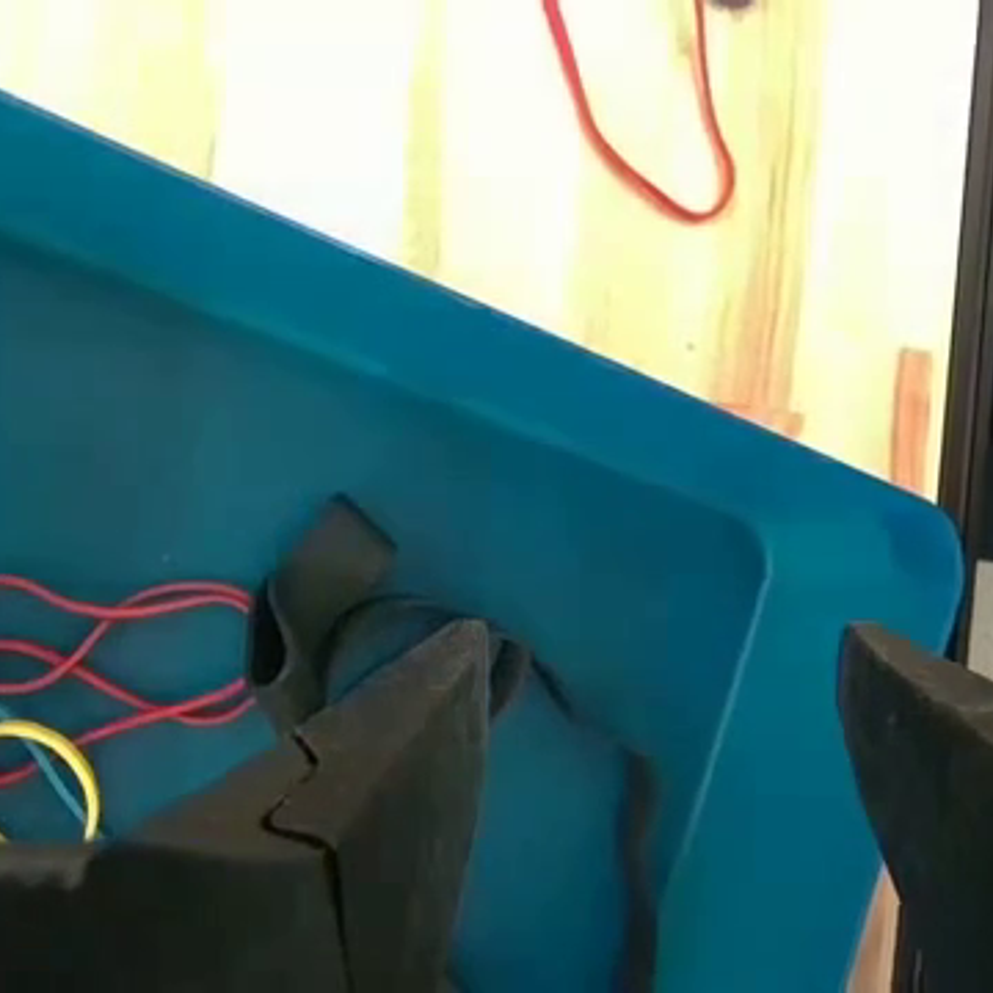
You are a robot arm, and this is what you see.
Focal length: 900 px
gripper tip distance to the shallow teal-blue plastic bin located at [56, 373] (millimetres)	159
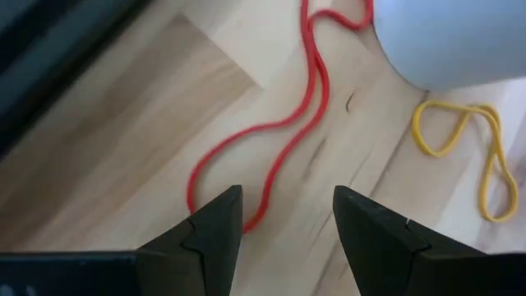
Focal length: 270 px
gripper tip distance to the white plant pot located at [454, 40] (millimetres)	97
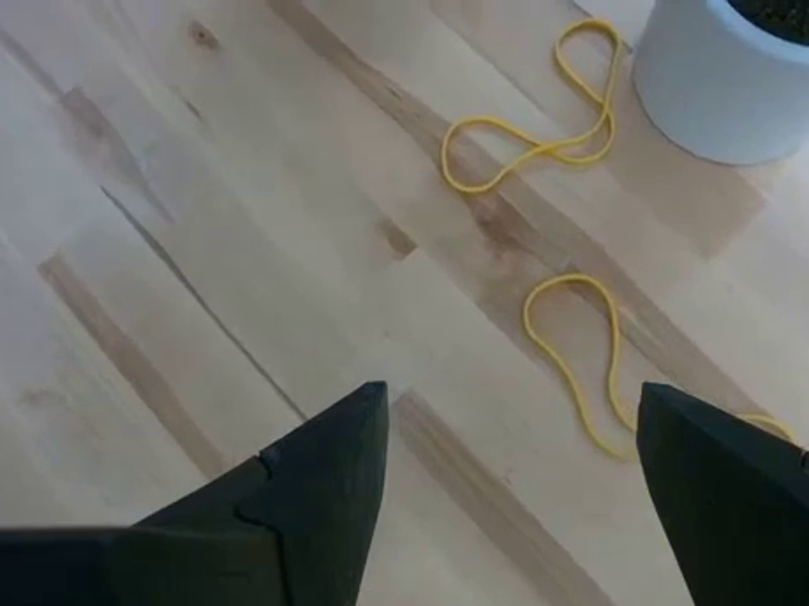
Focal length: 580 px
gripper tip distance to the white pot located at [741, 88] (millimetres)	178
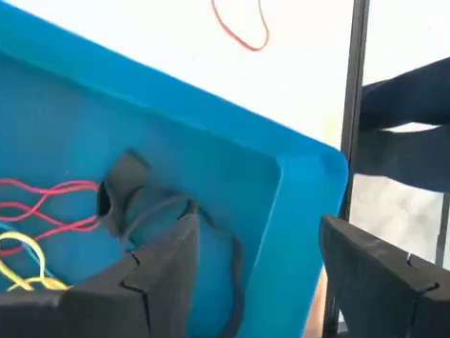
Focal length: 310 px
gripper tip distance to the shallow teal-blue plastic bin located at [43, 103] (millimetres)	162
